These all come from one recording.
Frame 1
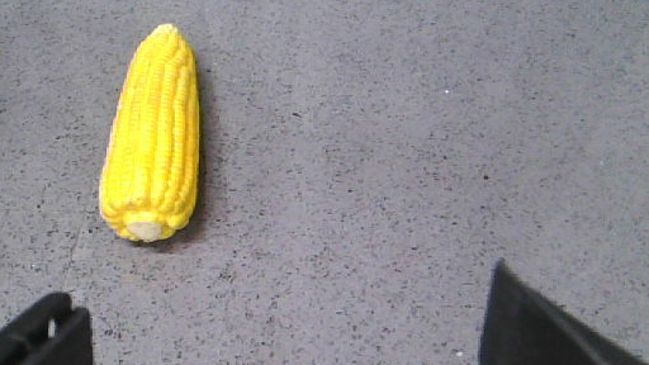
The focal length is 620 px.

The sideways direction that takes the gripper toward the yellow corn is left.
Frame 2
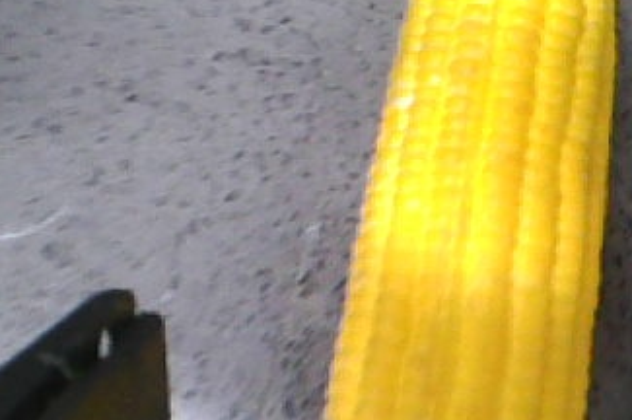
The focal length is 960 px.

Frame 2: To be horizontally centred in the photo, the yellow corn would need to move left.
